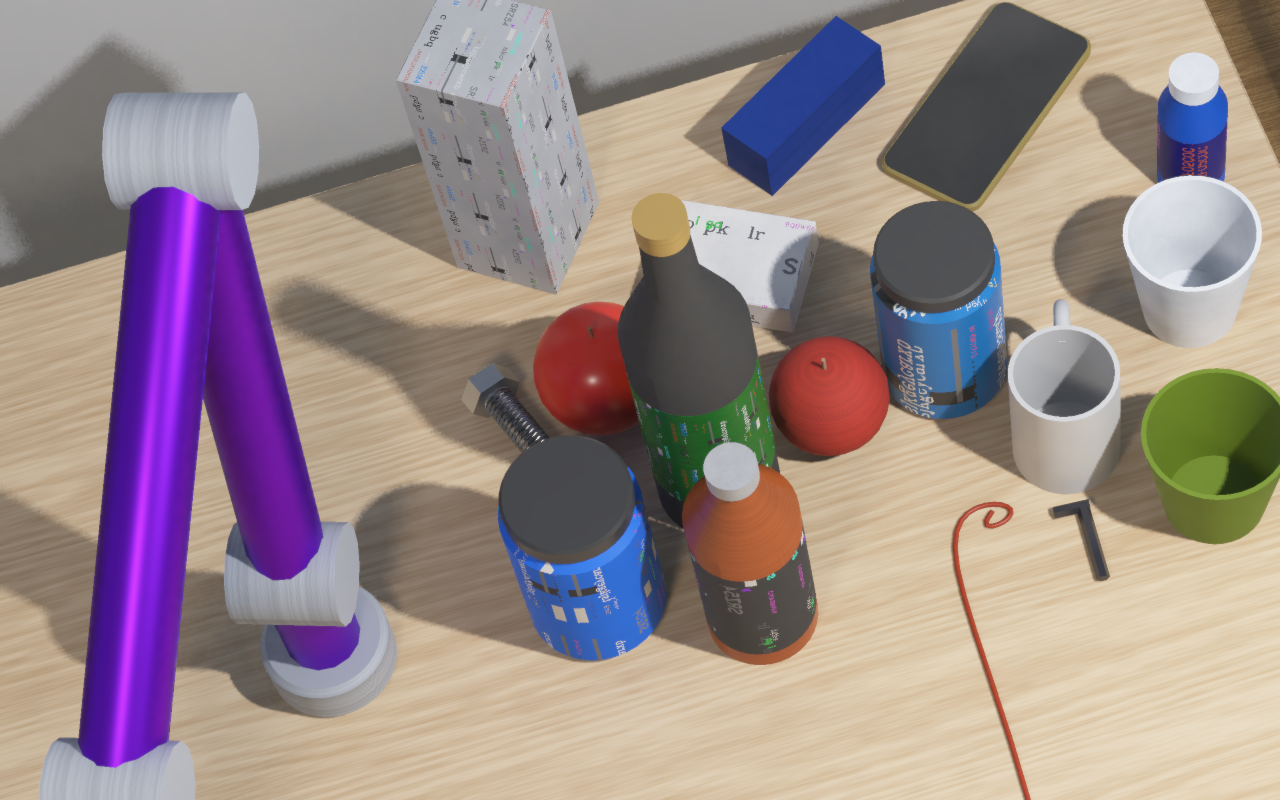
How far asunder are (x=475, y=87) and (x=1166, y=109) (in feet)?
1.397

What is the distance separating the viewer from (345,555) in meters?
1.903

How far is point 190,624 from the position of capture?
203.9 centimetres

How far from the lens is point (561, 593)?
1.910m

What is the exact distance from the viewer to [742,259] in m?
2.086

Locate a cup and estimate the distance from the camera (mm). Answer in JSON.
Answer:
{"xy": [1214, 452], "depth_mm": 2000}

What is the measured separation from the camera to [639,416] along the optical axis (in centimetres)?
193.8

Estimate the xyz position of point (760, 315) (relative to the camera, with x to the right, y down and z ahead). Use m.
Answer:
(0.075, -0.053, 2.078)

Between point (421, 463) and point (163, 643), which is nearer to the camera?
point (163, 643)

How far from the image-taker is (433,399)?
6.879ft

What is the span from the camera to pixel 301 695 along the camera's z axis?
1.970m

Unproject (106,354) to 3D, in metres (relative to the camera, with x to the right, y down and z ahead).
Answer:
(-0.344, -0.029, 2.145)

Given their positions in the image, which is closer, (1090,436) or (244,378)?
(244,378)

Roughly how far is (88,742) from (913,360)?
1.865 ft

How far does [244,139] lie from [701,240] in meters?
0.480

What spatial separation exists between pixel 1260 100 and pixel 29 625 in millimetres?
1379

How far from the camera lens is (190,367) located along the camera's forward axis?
1676mm

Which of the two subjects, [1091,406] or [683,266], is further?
[1091,406]
